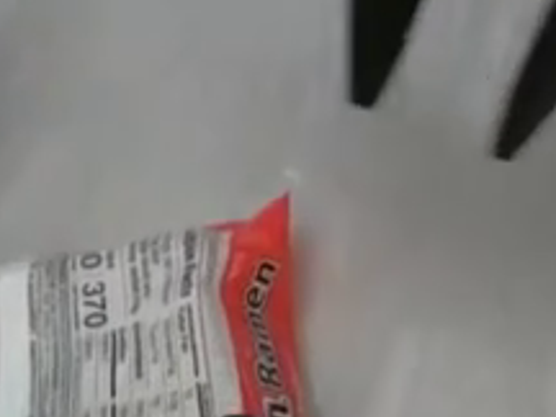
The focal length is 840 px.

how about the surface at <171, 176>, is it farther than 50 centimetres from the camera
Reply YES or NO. NO
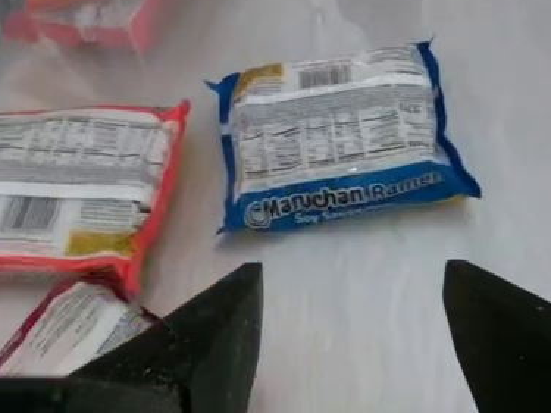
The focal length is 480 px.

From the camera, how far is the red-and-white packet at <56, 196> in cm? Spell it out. Twenty-six centimetres
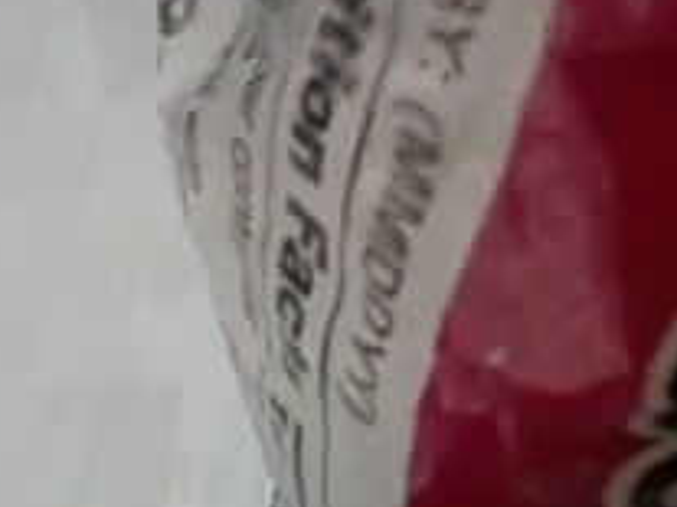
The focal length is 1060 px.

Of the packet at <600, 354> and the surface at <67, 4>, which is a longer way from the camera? The surface at <67, 4>
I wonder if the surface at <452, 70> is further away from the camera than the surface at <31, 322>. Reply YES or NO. NO
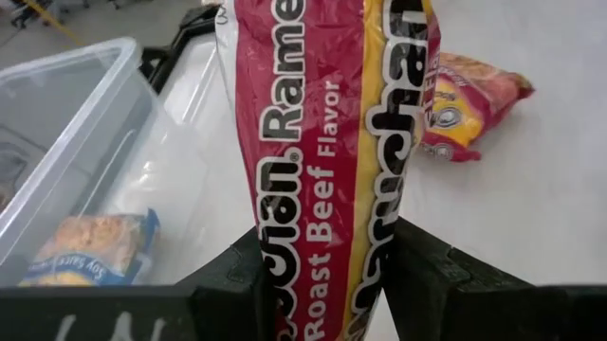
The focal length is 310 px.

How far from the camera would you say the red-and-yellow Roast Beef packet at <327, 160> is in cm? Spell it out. Seven centimetres
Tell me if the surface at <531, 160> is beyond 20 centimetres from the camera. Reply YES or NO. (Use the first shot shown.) YES
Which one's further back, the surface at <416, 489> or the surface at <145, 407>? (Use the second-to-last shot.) The surface at <145, 407>
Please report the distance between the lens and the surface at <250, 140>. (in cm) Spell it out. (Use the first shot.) Twenty-seven centimetres
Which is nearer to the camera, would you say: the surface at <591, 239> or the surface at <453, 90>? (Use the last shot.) The surface at <591, 239>
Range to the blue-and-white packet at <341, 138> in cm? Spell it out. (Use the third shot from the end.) Twenty-four centimetres
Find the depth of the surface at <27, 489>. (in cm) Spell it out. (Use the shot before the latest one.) Twenty-three centimetres
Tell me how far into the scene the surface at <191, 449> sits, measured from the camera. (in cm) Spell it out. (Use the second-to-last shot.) Twenty-three centimetres
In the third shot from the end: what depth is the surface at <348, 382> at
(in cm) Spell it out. Twenty-one centimetres
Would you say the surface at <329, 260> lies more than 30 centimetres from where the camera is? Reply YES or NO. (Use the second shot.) NO
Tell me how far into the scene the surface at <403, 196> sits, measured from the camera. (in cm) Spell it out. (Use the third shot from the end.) Twenty-three centimetres
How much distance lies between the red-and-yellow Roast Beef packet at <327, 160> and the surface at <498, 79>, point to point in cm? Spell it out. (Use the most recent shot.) Twenty-six centimetres
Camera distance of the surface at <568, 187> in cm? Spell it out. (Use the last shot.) Twenty-three centimetres
